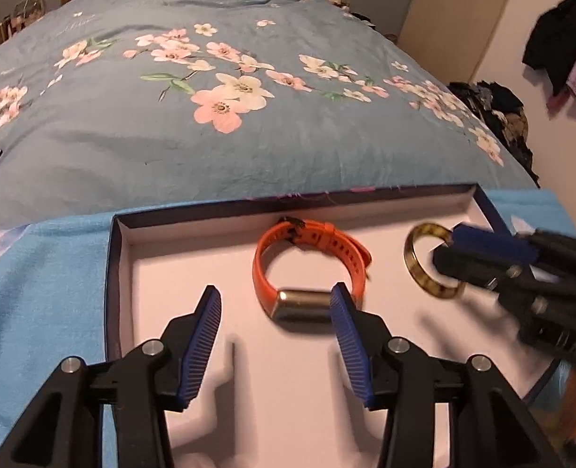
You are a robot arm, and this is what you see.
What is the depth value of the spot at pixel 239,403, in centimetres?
Maybe 12.8 centimetres.

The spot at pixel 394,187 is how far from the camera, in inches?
Approximately 7.9 inches.

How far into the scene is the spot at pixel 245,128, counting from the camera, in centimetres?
Close to 34.8 centimetres.

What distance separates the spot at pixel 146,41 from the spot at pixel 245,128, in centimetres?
It comes to 33.4 centimetres.

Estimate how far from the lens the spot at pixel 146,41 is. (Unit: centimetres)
I'd estimate 42.2 centimetres.

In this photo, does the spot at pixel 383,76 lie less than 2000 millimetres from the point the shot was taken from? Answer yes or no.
yes

